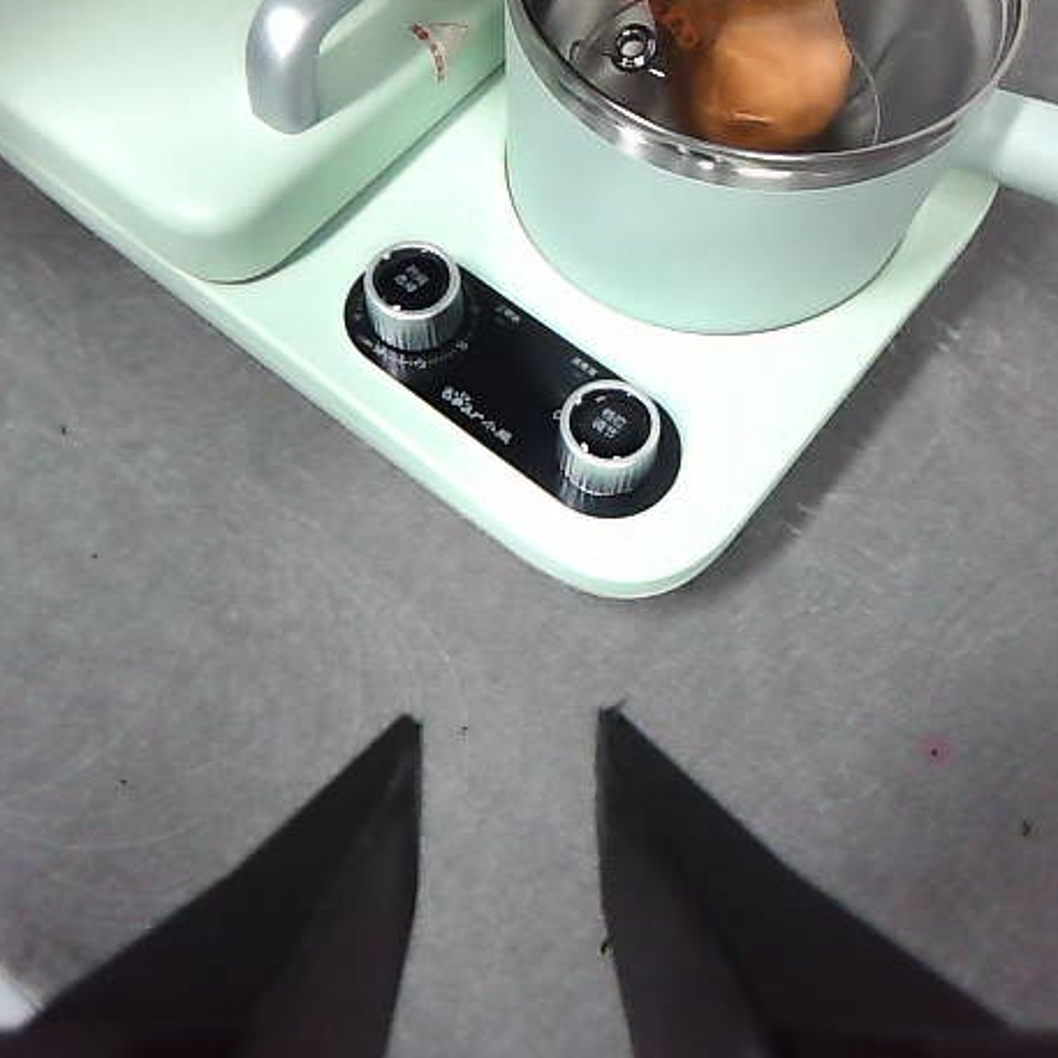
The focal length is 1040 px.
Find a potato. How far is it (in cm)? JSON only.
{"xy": [744, 56], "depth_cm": 32.2}
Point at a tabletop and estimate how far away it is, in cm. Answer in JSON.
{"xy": [45, 644], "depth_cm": 38.0}
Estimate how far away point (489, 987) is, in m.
0.334
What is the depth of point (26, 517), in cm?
40.1
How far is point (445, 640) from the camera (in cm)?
38.2
